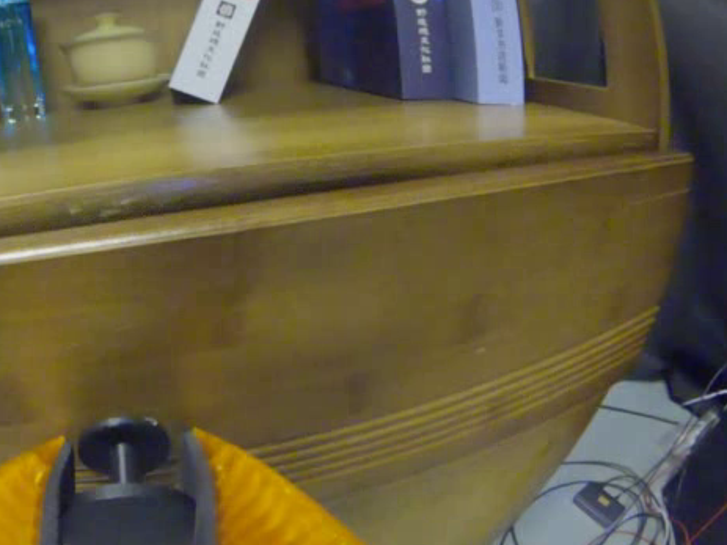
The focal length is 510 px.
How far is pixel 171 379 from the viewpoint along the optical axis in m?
0.131

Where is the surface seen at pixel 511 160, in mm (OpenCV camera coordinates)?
(58, -44, 184)

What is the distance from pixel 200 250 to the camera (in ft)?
0.396

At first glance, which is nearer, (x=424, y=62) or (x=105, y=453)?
(x=105, y=453)

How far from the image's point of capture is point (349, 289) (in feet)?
0.482

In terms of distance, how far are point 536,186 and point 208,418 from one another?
0.136 metres

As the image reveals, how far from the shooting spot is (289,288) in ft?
0.450

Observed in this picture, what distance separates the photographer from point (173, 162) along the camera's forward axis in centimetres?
14.3

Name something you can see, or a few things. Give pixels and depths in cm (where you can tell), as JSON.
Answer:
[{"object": "wooden countertop", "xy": [215, 153]}, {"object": "clear blue bottle", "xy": [11, 43]}, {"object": "lidded tea cup", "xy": [112, 58], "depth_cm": 30.9}]

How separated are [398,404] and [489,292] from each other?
0.053m

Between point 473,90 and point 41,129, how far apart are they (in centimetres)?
25.8

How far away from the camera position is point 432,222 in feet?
0.500

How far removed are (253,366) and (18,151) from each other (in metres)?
0.153

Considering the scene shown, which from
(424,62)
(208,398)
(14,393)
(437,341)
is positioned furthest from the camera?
(424,62)

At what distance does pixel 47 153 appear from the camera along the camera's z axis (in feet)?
0.550

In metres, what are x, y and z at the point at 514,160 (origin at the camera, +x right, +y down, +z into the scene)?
(0.060, -0.044, 0.184)

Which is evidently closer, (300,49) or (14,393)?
(14,393)

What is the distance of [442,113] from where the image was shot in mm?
243
